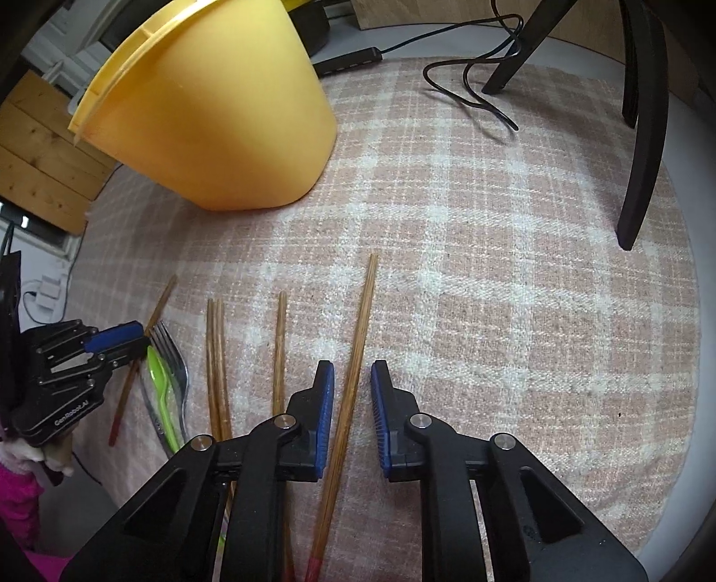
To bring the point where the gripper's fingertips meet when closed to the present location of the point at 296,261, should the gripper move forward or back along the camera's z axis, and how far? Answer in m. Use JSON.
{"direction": "forward", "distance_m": 0.028}

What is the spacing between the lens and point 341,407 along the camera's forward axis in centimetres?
12.6

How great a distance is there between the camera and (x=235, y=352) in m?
0.16

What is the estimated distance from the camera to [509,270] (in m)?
0.12

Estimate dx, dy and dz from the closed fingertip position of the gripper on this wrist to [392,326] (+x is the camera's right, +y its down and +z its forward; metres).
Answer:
(0.018, -0.023, 0.002)

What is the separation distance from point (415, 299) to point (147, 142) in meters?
0.16

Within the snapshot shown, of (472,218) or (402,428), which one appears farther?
(472,218)

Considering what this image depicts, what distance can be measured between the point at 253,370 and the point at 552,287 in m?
0.17

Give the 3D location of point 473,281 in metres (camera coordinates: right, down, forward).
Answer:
(0.058, -0.008, 0.124)

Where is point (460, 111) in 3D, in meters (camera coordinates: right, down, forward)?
(0.076, -0.132, 0.151)

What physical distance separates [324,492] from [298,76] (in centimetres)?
22.0

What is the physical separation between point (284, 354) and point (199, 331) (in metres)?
0.07

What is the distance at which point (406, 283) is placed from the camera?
13.4cm

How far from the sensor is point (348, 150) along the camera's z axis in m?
0.17

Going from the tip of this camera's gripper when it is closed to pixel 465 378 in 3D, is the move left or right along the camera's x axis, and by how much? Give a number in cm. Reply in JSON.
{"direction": "right", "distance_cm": 4.9}

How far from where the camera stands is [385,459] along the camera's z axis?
0.225 ft

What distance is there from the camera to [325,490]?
0.386 ft

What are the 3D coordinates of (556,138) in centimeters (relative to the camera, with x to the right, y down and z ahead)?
(13.7, -10.8, 12.4)

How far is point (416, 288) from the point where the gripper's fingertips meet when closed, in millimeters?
51

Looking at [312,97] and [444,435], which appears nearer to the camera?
[444,435]

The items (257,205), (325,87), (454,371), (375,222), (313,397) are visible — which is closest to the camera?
(313,397)

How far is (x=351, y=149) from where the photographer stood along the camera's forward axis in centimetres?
16.8

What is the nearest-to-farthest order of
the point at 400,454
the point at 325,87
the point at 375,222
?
the point at 400,454 → the point at 375,222 → the point at 325,87

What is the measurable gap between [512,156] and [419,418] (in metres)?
0.15

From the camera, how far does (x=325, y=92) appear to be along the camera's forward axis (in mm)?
198

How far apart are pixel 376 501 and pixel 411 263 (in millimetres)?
122

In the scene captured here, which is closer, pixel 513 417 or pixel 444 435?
pixel 444 435
